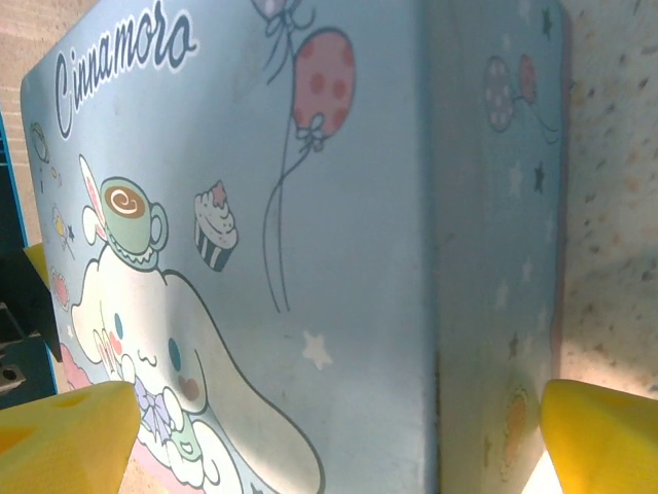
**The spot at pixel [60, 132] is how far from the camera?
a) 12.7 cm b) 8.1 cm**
a) 12.7 cm

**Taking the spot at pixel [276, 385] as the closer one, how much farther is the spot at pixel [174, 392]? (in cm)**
2.6 cm

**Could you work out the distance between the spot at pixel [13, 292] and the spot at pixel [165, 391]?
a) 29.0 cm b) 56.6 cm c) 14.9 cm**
c) 14.9 cm

